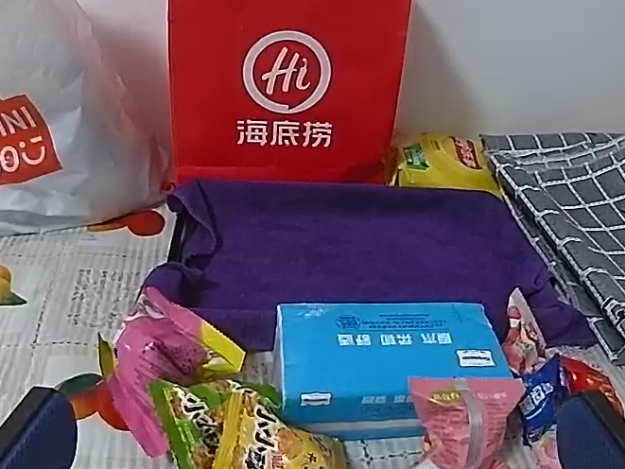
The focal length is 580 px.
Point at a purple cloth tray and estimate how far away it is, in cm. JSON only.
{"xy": [338, 243], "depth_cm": 57.6}
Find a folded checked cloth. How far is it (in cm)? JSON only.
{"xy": [621, 234], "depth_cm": 59.3}
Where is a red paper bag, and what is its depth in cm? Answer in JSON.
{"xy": [290, 63], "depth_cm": 54.3}
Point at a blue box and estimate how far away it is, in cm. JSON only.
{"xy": [385, 366], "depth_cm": 36.5}
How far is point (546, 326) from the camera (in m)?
0.460
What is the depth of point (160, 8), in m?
0.607
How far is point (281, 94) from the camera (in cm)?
55.9
